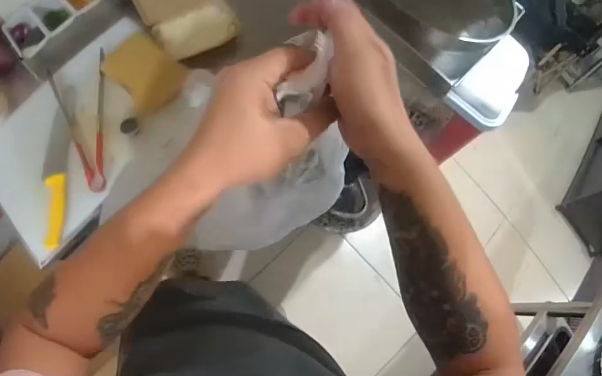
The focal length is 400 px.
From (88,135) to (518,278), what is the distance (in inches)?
70.47

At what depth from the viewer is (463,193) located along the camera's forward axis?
1.480 meters

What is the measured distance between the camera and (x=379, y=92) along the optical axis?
26.1 cm

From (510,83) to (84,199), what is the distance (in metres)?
0.797

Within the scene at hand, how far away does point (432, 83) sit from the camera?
64.1cm

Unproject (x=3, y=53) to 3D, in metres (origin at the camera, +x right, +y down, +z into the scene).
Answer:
(-0.633, -0.306, 0.644)

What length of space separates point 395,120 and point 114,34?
2.258 ft

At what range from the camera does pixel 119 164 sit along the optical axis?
639 mm

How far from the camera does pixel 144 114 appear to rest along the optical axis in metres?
0.662

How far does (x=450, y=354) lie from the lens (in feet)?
0.970

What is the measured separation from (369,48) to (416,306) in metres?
0.212

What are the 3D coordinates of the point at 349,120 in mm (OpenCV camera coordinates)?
(34, -47, 275)

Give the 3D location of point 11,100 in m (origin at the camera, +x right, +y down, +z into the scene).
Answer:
(-0.619, -0.201, 0.674)

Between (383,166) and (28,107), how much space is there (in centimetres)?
71.0

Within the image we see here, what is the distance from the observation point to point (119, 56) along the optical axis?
2.273 ft

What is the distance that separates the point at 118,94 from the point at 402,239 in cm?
58.7

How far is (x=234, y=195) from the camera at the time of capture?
435 mm

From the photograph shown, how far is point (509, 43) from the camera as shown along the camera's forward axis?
63.7cm
